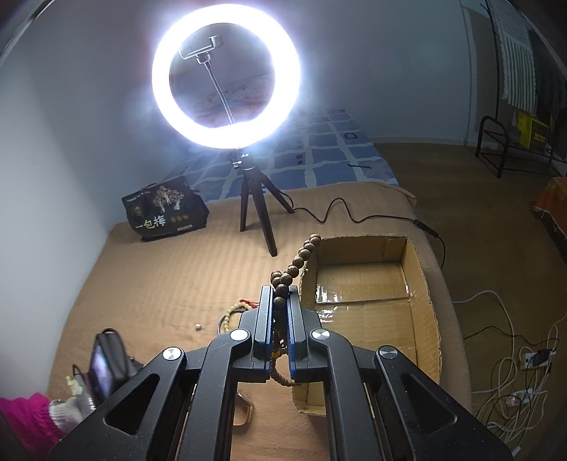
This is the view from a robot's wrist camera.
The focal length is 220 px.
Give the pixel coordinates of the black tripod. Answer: (253, 179)
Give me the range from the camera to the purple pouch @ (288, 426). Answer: No purple pouch in this image.
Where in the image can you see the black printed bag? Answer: (165, 209)
